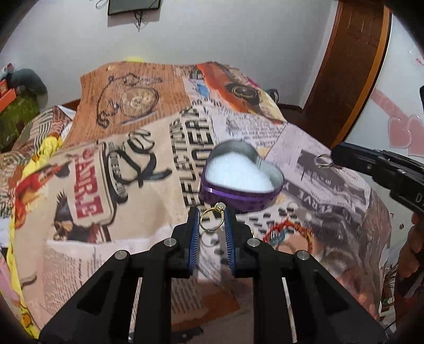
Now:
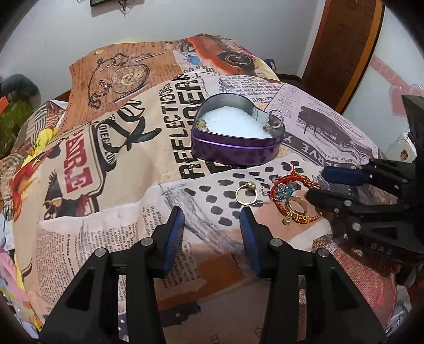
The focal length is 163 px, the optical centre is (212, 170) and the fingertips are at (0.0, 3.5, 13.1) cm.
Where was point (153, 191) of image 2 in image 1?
[164, 231]
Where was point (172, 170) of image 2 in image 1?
[181, 214]
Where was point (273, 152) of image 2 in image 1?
[272, 200]
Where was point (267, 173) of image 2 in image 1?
[265, 219]
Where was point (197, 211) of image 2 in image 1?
[202, 251]
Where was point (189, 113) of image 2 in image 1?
[197, 155]
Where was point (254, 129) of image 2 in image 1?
[257, 179]
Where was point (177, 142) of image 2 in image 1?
[186, 186]
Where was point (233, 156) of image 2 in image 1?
[236, 204]
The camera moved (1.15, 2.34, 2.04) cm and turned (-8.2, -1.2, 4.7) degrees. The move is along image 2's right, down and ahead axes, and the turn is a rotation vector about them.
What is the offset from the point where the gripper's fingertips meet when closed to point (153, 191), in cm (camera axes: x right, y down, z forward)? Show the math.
Match in image 1: (164, 231)
Lens distortion: small
Corrected for the turn = (164, 231) rotated by (8.2, 1.2, -4.7) degrees = (174, 209)
Shift in x = 174 - 153 = 21 px
Pixels from centre = 174 - 212 = -38 px
Depth = (focal length × move right - pixels from centre × move ahead) / shift = (163 × 1.15 - (-38) × 2.04) / 21 = (187.45 - (-77.52)) / 21 = 264.97 / 21 = 12.6 cm
Right of the camera ≈ -4.8 cm
Down from the camera ≈ 1.7 cm
From the fingertips = (right, down, depth) - fingertips = (-4.8, 1.7, 12.6) - (0.0, 3.5, 13.1) = (-4.8, -1.8, -0.5) cm
Between the fingers? maybe
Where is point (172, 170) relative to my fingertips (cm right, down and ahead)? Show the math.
Match in image 1: (181, 214)
Lens distortion: small
Corrected for the turn = (181, 214) rotated by (8.2, 1.2, -4.7) degrees = (188, 192)
Shift in y = 192 - 170 = 22 px
Pixels from centre = 192 - 170 = 22 px
Depth = (focal length × move down - pixels from centre × move ahead) / shift = (163 × 2.34 - 22 × 2.04) / 22 = (381.42 - 44.88) / 22 = 336.54 / 22 = 15.3 cm
Right of the camera = (x - centre x) × depth / focal length = (172 - 212) × 15.3 / 163 = -3.8 cm
Down from the camera = (y - centre y) × depth / focal length = (170 - 170) × 15.3 / 163 = 0.0 cm
From the fingertips = (right, down, depth) - fingertips = (-3.8, 0.0, 15.3) - (0.0, 3.5, 13.1) = (-3.8, -3.5, 2.2) cm
Between the fingers? no
